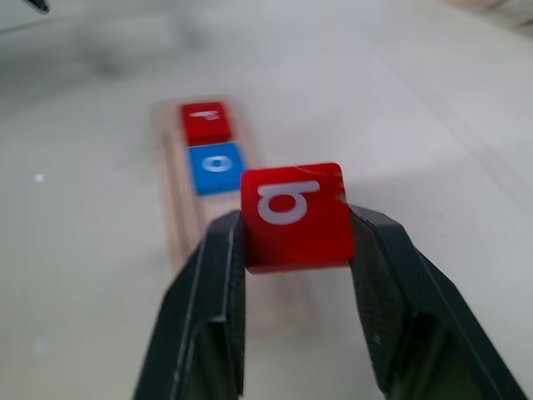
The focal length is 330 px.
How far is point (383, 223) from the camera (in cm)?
7.8
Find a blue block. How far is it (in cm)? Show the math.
Location: (217, 166)
Opposite edges: (192, 171), (243, 165)
Size in pixels = sqrt((243 - 192)**2 + (171 - 165)**2) = 51 px
True size ~ 3.0 cm
Distance from the camera = focal length * true size / size in pixels = 330 * 3.0 / 51 = 19.4 cm
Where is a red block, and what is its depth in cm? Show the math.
Location: (295, 207)
Opposite edges: (292, 167), (301, 268)
Size in pixels = sqrt((301 - 292)**2 + (268 - 167)**2) = 101 px
True size ~ 3.3 cm
Distance from the camera = focal length * true size / size in pixels = 330 * 3.3 / 101 = 10.8 cm
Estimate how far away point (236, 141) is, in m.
0.215
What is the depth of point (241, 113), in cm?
23.0
